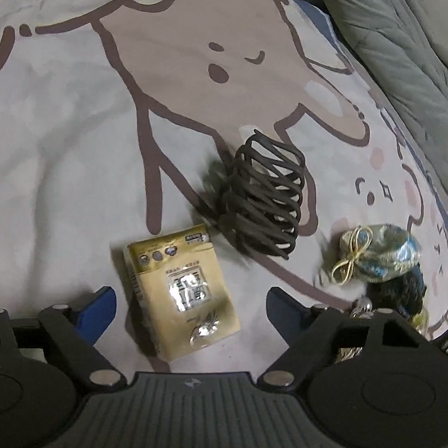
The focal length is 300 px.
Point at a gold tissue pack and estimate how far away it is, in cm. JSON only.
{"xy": [180, 289], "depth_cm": 17.3}
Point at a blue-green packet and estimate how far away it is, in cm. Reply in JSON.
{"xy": [377, 253], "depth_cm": 22.7}
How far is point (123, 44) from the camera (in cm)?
22.6
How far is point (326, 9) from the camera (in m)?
0.473
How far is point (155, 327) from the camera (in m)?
0.164
